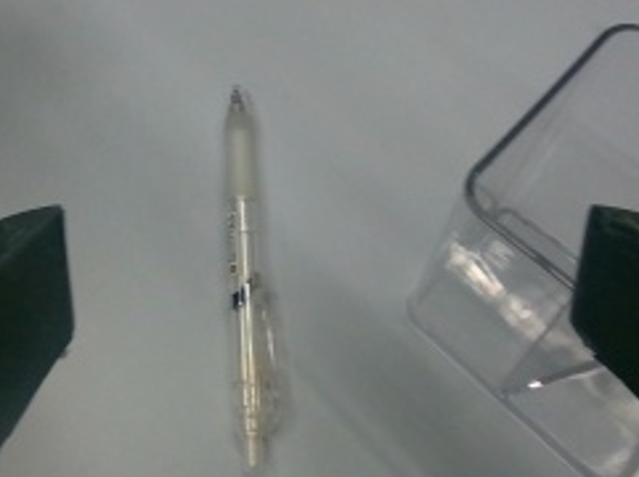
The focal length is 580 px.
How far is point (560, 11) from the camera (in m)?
0.247
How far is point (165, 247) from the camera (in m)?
0.223
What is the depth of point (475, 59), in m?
0.242
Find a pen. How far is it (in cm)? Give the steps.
Position in the image: (245, 282)
Edges: (239, 91), (260, 466)
Size in the image = sqrt((260 - 239)**2 + (466 - 91)**2) = 376 px
Physical size ~ 14.6 cm
Depth = focal length * physical size / size in the image = 580 * 14.6 / 376 = 22.5 cm
